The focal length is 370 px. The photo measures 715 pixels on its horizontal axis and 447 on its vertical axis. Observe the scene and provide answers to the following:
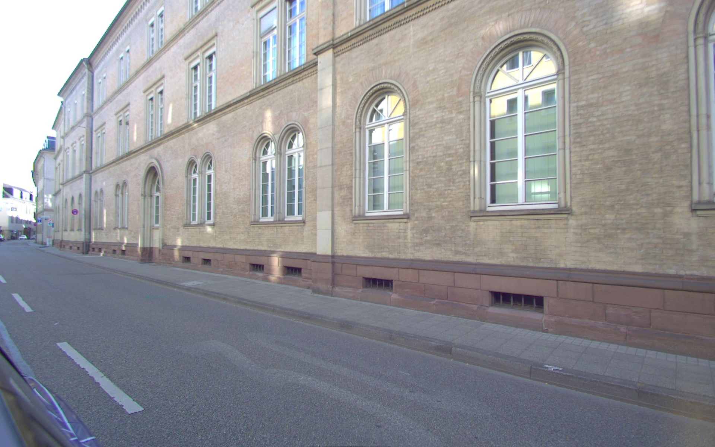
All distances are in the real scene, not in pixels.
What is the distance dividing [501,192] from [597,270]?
2.12 meters

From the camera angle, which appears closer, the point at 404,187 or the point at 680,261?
the point at 680,261

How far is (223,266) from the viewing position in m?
13.0

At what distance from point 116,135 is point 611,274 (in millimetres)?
26635

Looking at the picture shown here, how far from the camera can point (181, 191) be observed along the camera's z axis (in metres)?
16.0

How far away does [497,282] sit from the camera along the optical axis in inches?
238

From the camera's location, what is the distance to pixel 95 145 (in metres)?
27.1

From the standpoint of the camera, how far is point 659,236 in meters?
4.72

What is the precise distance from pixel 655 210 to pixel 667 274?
2.61ft

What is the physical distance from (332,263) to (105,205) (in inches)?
887

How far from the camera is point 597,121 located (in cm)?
521

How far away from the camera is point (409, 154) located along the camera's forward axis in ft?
24.2

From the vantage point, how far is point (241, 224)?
12.5 m

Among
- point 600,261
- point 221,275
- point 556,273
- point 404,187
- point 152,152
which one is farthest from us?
point 152,152

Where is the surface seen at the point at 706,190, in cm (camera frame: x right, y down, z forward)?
(422, -37, 442)

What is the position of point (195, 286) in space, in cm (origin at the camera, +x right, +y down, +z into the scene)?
(-454, 181, 1080)

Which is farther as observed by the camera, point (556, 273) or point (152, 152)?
point (152, 152)

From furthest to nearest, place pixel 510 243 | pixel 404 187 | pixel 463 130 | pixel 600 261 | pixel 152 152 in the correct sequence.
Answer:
pixel 152 152 > pixel 404 187 > pixel 463 130 > pixel 510 243 > pixel 600 261

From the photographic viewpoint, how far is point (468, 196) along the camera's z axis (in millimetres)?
6529

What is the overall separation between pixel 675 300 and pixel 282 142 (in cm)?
947

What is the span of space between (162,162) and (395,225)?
47.2ft

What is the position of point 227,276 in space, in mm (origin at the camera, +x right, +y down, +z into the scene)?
(-4193, 1798, 12547)

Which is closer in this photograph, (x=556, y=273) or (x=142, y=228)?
(x=556, y=273)
